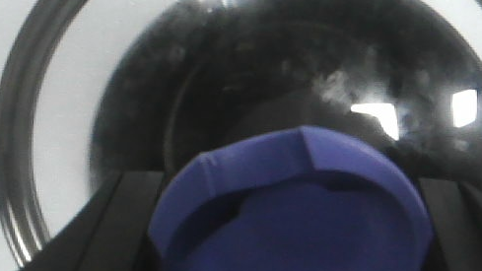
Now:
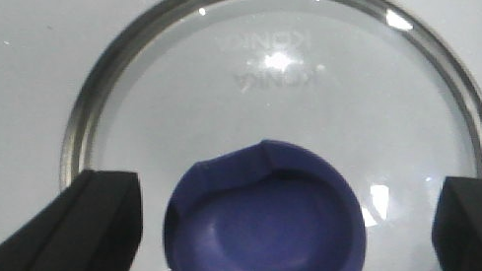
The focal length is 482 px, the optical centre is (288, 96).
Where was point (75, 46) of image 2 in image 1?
out of view
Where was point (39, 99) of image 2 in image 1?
out of view
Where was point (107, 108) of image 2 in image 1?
out of view
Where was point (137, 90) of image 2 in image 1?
out of view
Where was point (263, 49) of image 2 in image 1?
out of view
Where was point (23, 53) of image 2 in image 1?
out of view
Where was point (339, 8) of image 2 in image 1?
out of view
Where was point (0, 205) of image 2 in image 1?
out of view
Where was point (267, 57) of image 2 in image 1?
out of view
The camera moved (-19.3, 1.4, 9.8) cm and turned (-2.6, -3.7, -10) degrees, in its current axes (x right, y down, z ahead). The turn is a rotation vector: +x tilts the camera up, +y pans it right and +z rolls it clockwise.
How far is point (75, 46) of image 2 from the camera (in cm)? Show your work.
In image 1: out of view, so can't triangulate
Depth: about 20.1 cm
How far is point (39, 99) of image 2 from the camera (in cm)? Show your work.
In image 1: out of view, so can't triangulate
Depth: about 20.4 cm
